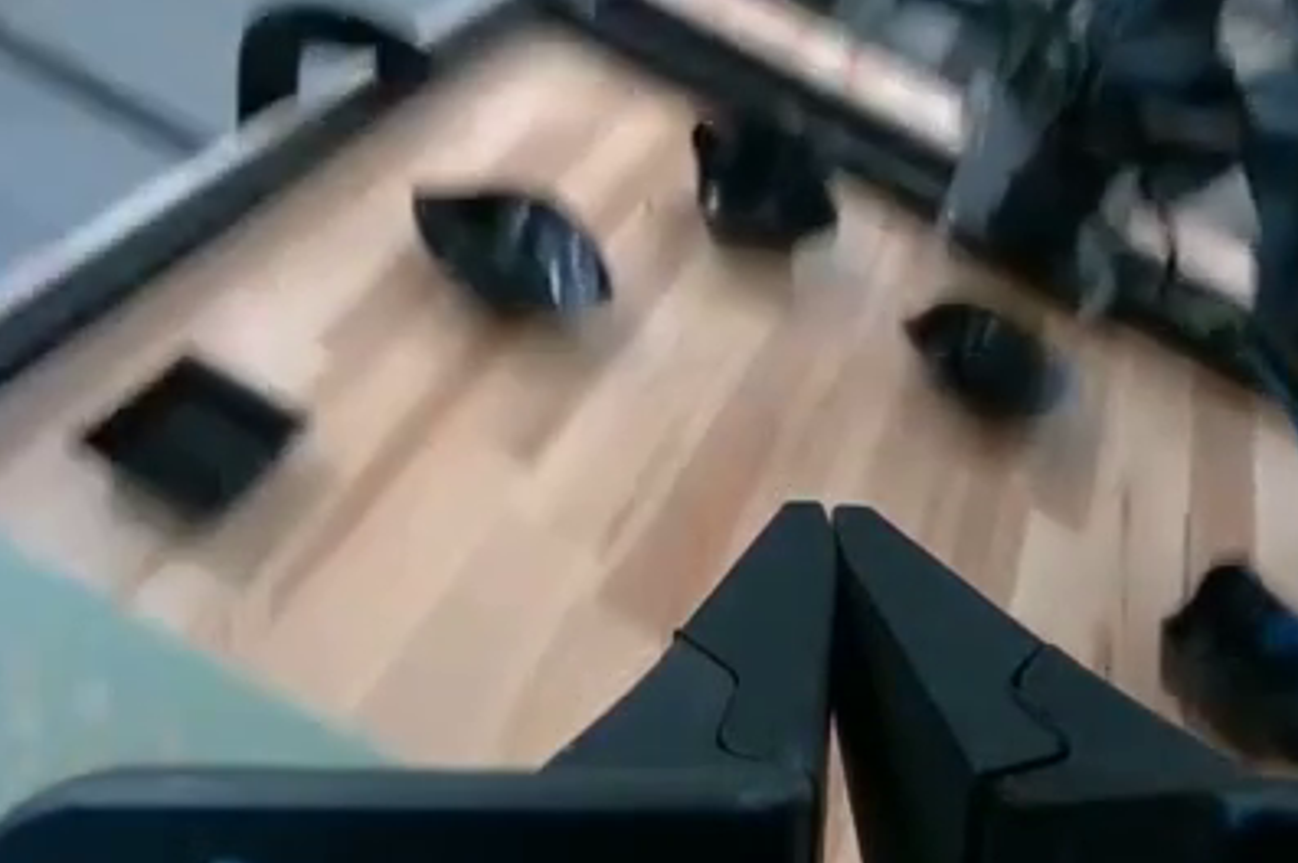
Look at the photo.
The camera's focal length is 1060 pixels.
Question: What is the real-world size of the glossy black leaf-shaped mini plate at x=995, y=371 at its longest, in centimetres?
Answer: 8.4 cm

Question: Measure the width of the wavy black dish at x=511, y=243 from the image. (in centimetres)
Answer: 8.3 cm

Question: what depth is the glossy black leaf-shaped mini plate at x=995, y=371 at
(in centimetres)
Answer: 57.9 cm

